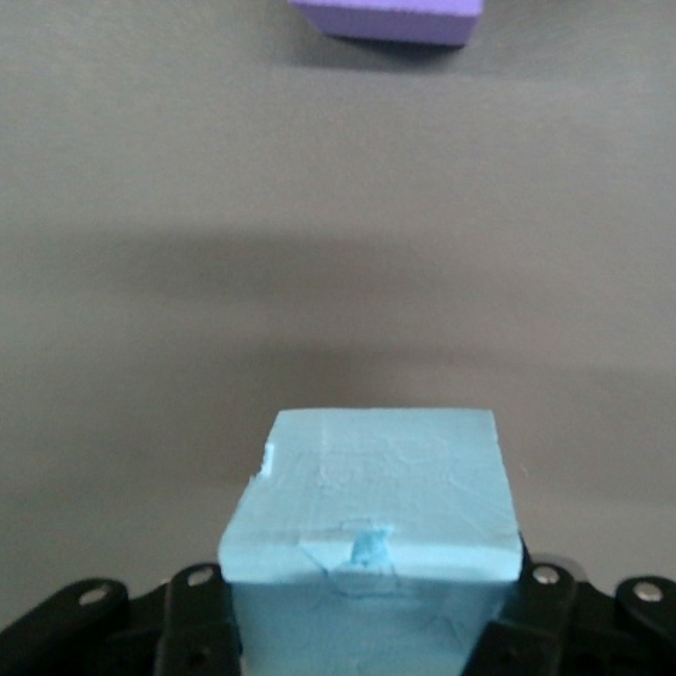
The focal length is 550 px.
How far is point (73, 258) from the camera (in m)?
0.26
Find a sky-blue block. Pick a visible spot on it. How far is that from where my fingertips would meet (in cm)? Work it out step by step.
Where the fingertips would meet: at (374, 538), depth ≈ 16.4 cm
Sky-blue block: at (371, 548), depth ≈ 11.1 cm
Forward = object depth − fingertip depth = 11.1 − 16.4 = -5.3 cm
Right of the fingertips ≈ 0.3 cm
Down from the fingertips ≈ -1.7 cm
Distance = √(forward² + right² + down²) = √((-5.3)² + 0.3² + (-1.7)²) = 5.6 cm
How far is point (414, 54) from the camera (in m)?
0.23
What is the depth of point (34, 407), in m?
0.29
